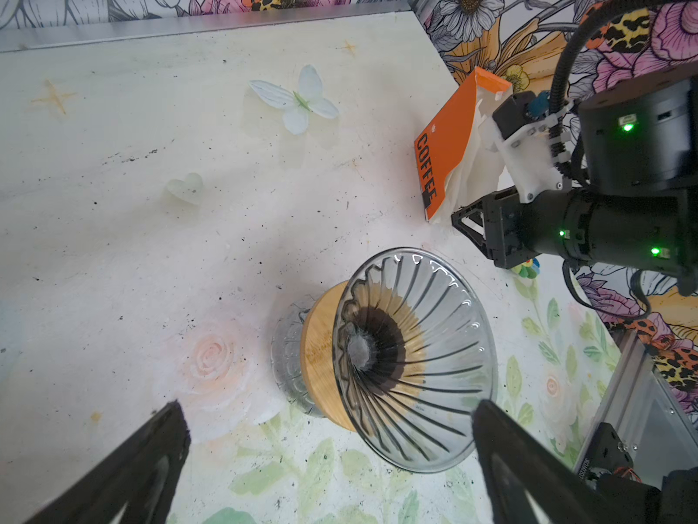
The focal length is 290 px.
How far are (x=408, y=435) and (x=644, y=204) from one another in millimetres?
218

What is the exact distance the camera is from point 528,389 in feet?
1.424

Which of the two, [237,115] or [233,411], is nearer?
[233,411]

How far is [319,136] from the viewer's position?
1.249 ft

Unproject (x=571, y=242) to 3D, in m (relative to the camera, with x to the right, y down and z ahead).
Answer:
(0.184, -0.016, 0.257)

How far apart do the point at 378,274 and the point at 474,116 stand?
0.266 meters

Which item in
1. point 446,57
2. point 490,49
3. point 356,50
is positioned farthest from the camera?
point 446,57

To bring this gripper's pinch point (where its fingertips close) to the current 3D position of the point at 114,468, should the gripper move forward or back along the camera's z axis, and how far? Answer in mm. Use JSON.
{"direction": "back", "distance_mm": 31}

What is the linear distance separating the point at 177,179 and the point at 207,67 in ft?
0.477

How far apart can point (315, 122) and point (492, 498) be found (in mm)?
386

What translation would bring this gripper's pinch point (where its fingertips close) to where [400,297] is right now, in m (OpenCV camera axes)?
(0.042, -0.025, 0.115)

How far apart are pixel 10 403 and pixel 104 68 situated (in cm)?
29.1

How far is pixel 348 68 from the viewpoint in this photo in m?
0.437

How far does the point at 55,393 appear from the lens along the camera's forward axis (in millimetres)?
210

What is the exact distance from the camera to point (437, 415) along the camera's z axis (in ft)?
0.620

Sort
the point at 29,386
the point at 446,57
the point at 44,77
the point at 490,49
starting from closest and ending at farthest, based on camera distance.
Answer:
the point at 29,386 → the point at 44,77 → the point at 490,49 → the point at 446,57

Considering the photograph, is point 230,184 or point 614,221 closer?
point 614,221

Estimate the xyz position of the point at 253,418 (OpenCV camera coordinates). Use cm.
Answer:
(-8.8, 13.3, 26.7)

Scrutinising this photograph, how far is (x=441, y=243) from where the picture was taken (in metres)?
0.430

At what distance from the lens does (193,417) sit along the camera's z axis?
0.809 ft

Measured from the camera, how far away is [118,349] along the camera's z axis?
0.766 feet

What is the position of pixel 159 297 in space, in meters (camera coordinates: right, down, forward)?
(-0.171, 0.029, 0.256)

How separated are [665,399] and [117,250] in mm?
884

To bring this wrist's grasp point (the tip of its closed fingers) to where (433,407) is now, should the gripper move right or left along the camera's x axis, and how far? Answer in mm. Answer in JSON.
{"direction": "right", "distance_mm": 59}

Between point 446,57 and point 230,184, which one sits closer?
point 230,184

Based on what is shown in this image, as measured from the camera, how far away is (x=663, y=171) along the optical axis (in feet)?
0.621

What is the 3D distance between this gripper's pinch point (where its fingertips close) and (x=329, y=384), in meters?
0.104
